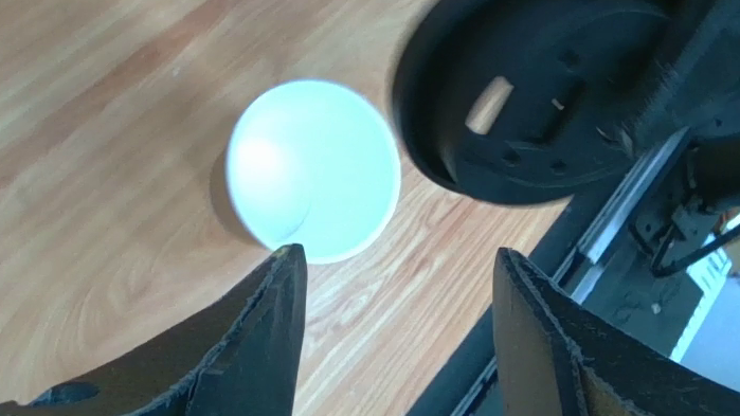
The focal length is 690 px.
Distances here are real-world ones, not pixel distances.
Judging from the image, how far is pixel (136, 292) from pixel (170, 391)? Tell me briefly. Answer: Roughly 0.320 meters in a straight line.
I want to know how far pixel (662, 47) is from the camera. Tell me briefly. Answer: I'd say 0.164 meters.
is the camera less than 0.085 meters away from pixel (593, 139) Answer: no
